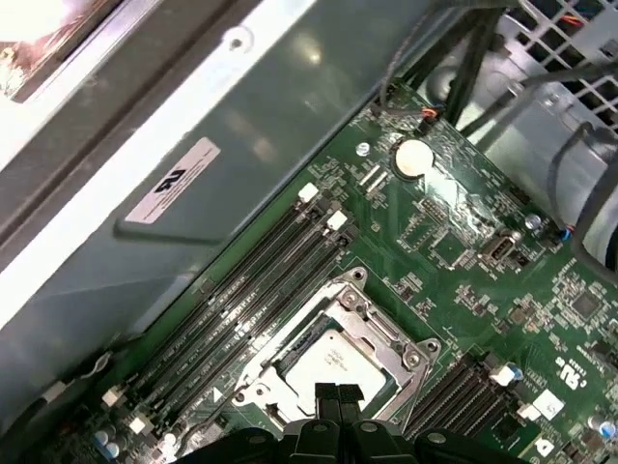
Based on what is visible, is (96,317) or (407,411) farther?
(407,411)

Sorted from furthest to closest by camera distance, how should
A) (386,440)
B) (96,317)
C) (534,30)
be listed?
(534,30) → (96,317) → (386,440)

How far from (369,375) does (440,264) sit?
0.071 meters

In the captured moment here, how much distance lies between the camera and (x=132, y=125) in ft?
0.215

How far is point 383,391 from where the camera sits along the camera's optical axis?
0.204m

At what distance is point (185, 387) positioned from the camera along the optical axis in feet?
0.692

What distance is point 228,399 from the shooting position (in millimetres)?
211

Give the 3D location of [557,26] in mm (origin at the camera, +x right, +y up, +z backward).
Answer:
(125, 106, -190)

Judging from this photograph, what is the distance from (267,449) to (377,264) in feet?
0.426

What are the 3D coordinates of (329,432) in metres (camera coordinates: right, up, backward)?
(0.006, -0.053, -0.104)

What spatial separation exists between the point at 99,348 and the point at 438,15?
236 mm

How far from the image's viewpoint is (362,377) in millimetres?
201

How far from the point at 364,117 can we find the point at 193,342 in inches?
6.18

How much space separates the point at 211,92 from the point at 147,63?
1.2 centimetres

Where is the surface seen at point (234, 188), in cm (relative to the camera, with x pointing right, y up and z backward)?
(-3.0, 1.9, -15.1)

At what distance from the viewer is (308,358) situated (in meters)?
0.202

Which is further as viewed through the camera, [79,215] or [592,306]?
[592,306]

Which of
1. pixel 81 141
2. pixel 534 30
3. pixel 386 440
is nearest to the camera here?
pixel 81 141

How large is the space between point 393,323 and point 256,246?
3.34 inches

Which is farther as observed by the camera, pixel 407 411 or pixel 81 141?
pixel 407 411

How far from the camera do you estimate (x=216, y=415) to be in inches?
8.31

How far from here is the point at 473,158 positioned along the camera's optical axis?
211 mm

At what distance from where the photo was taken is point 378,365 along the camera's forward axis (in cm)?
20.3
